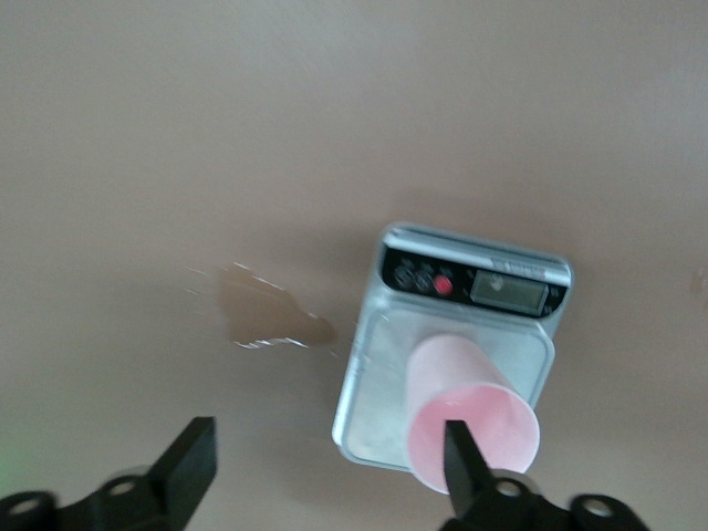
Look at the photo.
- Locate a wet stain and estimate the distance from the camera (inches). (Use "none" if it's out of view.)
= column 266, row 318, 14 inches
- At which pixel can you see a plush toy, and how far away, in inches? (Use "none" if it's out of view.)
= none
